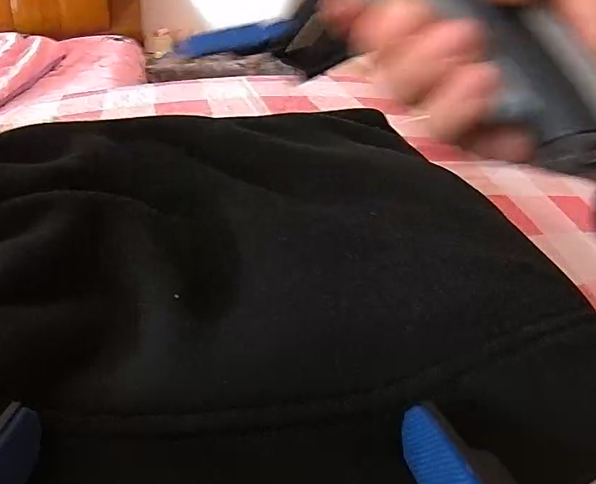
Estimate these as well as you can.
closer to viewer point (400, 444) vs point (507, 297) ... point (400, 444)
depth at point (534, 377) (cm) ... 14.3
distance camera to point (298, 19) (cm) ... 20.2
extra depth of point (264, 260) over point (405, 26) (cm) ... 2.4
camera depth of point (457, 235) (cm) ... 20.0
